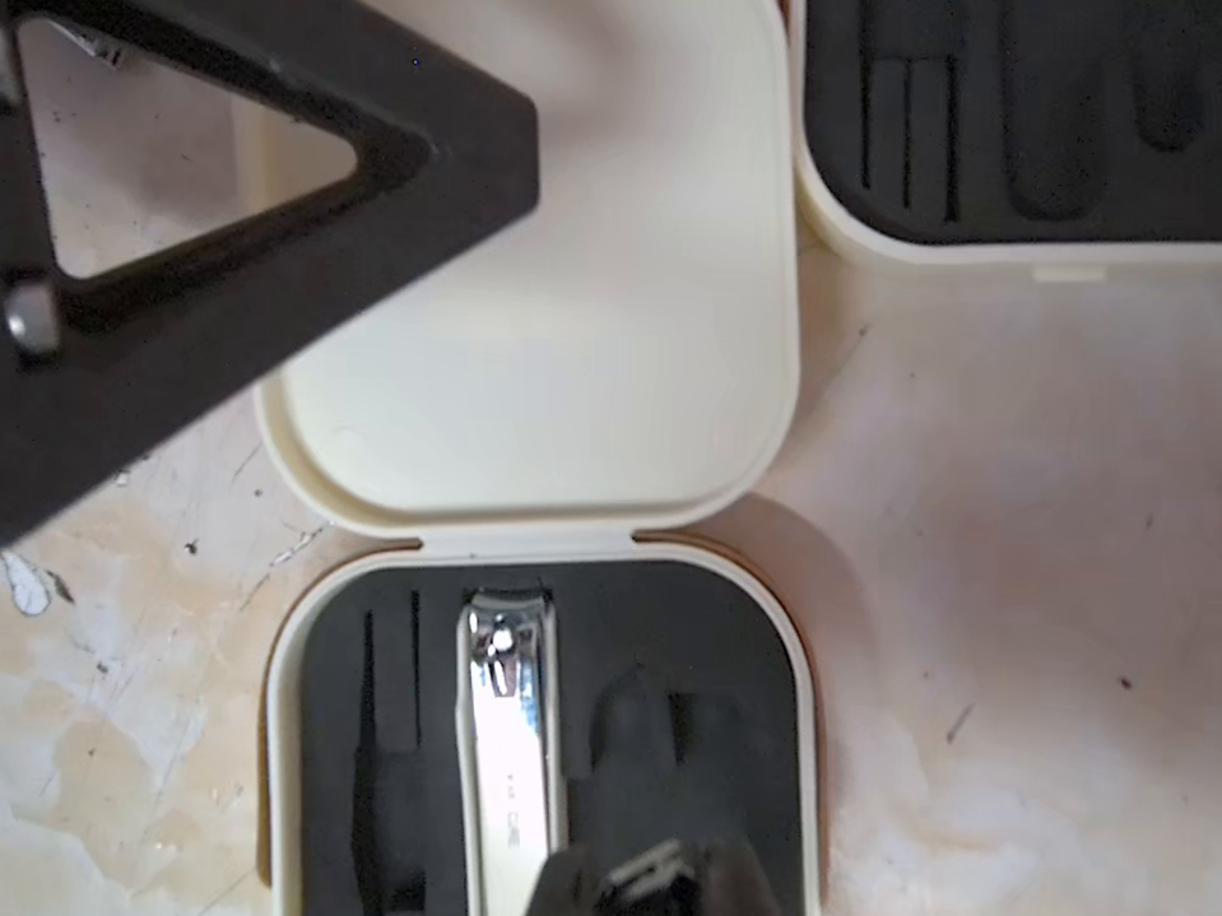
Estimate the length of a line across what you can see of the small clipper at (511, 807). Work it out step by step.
Physical size ≈ 1.9 cm
Edge pixels: (464, 810), (562, 805)
Apparent size = √((562 - 464)² + (810 - 805)²) = 98 px
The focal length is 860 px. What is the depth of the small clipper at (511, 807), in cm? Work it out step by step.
Depth = focal length · physical size / apparent size = 860 · 1.9 / 98 = 16.7 cm
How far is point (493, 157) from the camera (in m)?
0.127
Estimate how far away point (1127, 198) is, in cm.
16.2
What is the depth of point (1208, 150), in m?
0.161
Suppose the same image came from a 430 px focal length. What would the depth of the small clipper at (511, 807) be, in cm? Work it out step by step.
Depth = focal length · physical size / apparent size = 430 · 1.9 / 98 = 8.3 cm
